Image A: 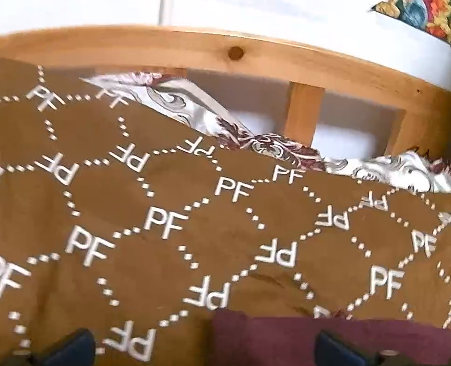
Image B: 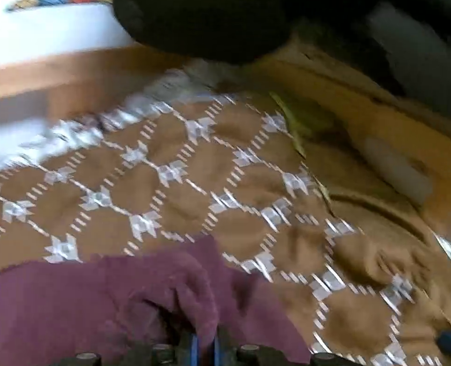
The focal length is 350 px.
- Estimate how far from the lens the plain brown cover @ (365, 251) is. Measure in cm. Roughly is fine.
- 32 centimeters
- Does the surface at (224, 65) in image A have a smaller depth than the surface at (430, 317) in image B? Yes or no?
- no
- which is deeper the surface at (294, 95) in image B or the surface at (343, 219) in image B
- the surface at (294, 95) in image B
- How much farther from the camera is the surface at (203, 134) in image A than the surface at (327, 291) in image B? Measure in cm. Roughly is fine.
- 6 centimeters
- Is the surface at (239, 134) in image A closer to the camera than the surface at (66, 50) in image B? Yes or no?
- yes
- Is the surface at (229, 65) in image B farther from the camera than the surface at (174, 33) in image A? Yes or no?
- yes
